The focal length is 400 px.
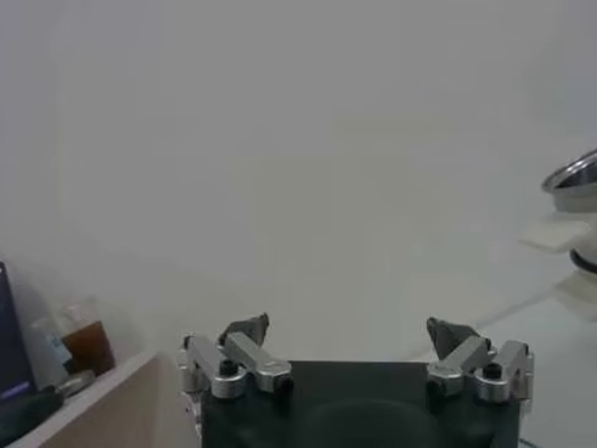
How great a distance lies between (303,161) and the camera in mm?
663

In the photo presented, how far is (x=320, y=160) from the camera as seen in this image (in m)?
0.66

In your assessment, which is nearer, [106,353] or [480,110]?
[480,110]

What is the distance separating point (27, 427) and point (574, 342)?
0.68 m

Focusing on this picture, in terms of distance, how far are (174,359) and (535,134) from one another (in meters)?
0.72

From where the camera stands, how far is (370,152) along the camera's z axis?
25.49 inches

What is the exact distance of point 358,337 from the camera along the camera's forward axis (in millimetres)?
675

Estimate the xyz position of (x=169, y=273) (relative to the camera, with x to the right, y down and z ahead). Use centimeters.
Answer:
(-22.0, 8.5, 70.9)

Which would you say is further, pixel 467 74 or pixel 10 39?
pixel 10 39

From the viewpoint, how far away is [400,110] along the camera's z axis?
2.086 ft

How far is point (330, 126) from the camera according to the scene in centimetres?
65.3

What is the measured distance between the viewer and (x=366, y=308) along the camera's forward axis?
0.67 meters

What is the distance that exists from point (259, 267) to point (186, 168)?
0.20 meters

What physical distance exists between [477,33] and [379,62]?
0.16 m

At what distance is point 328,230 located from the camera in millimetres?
667

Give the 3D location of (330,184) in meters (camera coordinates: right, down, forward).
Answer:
(0.053, -0.065, 0.660)

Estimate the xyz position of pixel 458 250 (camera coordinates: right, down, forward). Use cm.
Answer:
(26.6, 4.3, 64.1)

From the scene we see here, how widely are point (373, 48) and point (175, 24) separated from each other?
327mm

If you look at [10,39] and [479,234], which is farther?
[10,39]

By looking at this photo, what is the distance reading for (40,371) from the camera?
2.371 feet

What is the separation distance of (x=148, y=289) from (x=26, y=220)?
24.6cm
